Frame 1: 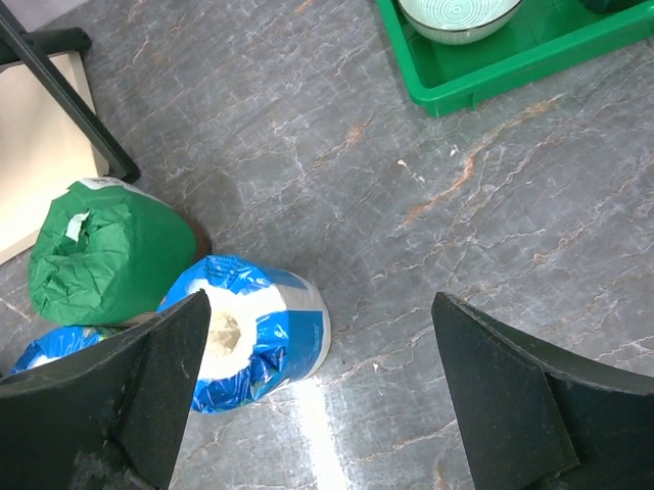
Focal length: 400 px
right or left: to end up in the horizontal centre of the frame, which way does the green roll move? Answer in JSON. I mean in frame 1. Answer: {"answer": "right"}
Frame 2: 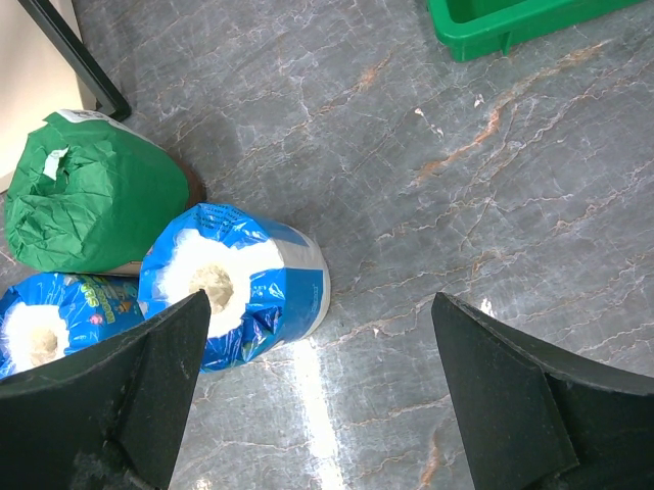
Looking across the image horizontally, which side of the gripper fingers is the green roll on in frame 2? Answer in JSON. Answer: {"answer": "left"}
